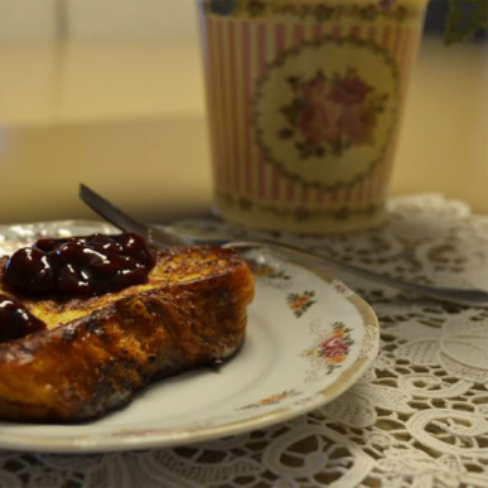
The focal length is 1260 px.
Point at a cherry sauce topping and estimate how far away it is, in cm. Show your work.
Location: (80, 265)
Opposite edges: (5, 273), (153, 258)
Apparent span = sqrt((153 - 5)**2 + (273 - 258)**2) = 149 px
Physical span ~ 5.0 cm
Depth = focal length * physical span / apparent span = 1260 * 5.0 / 149 = 42.3 cm
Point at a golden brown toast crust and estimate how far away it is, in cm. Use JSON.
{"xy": [83, 340], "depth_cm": 39.3}
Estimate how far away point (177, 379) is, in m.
0.422
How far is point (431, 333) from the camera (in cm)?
47.9
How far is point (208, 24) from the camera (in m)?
0.606
